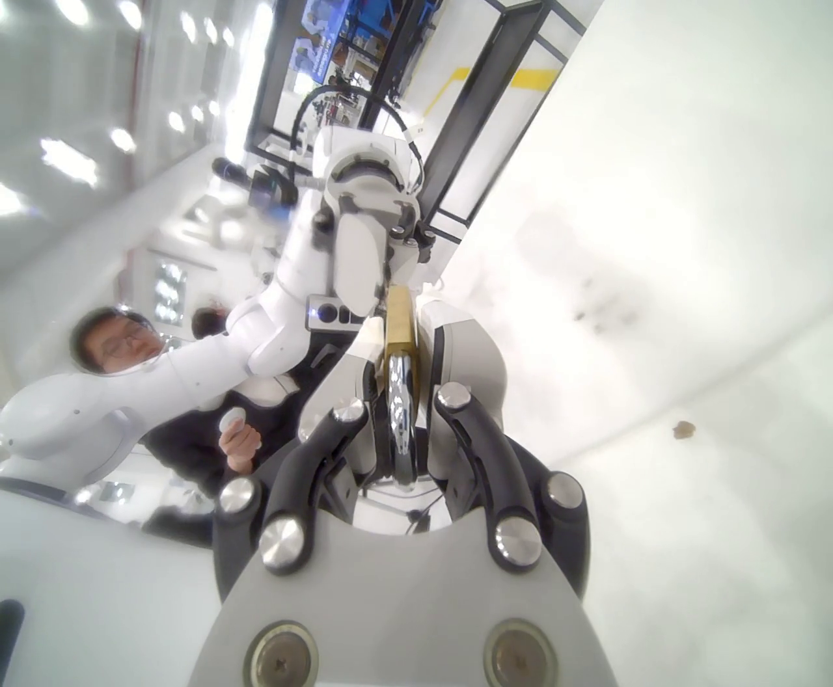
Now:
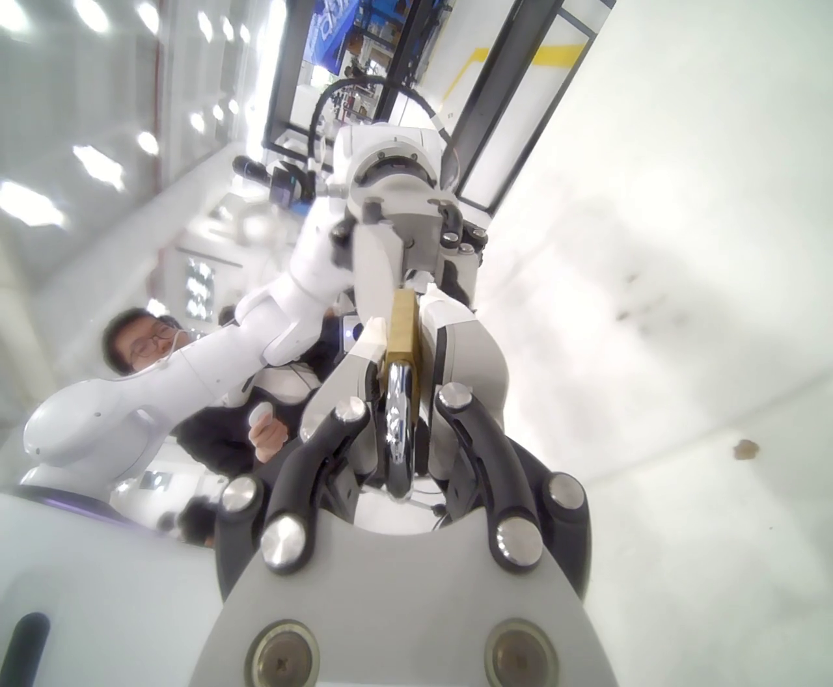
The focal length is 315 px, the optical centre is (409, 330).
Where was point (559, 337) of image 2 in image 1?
[525, 336]
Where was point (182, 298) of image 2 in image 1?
[151, 301]
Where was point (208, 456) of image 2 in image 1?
[179, 461]
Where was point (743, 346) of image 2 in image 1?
[680, 339]
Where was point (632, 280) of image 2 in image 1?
[589, 284]
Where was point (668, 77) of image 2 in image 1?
[623, 104]
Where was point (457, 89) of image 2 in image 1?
[438, 105]
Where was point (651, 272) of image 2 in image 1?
[604, 276]
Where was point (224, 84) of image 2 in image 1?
[205, 85]
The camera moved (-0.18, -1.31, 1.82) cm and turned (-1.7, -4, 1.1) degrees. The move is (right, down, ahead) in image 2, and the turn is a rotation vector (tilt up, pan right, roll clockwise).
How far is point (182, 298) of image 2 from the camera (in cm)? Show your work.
In image 1: (151, 301)
Lens distortion: small
Without the rotation = (151, 301) rotated by (1.7, 4, -1.1) degrees = (185, 298)
Shift in x = 185 - 182 = 3 px, too small to triangulate
Depth ≈ 443.8 cm
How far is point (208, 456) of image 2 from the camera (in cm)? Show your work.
In image 1: (179, 461)
Lens distortion: too large to triangulate
Depth ≈ 106.1 cm
